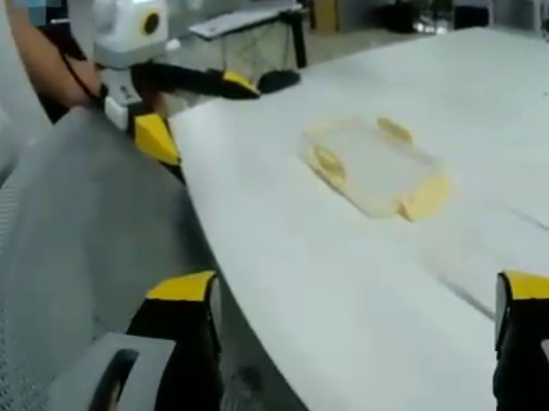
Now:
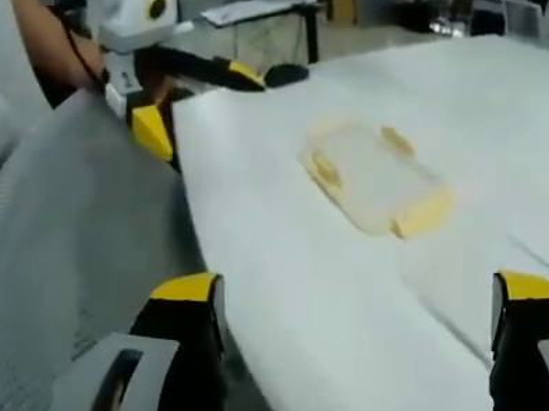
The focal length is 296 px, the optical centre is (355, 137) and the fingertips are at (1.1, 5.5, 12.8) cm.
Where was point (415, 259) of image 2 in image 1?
[423, 239]
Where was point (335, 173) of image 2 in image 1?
[338, 164]
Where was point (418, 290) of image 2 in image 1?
[428, 266]
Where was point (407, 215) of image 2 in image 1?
[413, 198]
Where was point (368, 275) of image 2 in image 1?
[379, 256]
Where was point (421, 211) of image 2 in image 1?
[425, 193]
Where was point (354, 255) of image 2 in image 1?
[363, 239]
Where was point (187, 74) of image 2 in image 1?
[182, 87]
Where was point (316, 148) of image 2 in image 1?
[316, 143]
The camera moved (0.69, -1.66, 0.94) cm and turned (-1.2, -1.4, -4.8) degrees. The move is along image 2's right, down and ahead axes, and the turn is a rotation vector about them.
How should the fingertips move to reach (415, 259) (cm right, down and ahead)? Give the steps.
Match in image 1: (423, 239)
Lens distortion: too large to triangulate
Estimated depth ≈ 23.1 cm
Right of the camera ≈ 5.1 cm
Down from the camera ≈ 10.4 cm
From the fingertips = (right, down, depth) - fingertips = (5.1, 10.4, 23.1) - (1.1, 5.5, 12.8) = (4.0, 4.9, 10.3) cm
Would the fingertips close on that exact spot? no
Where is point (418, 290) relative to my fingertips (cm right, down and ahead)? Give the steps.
Match in image 1: (428, 266)
Lens distortion: too large to triangulate
Estimated depth ≈ 20.4 cm
Right of the camera ≈ 4.9 cm
Down from the camera ≈ 11.9 cm
From the fingertips = (right, down, depth) - fingertips = (4.9, 11.9, 20.4) - (1.1, 5.5, 12.8) = (3.8, 6.4, 7.6) cm
Would the fingertips close on that exact spot? no
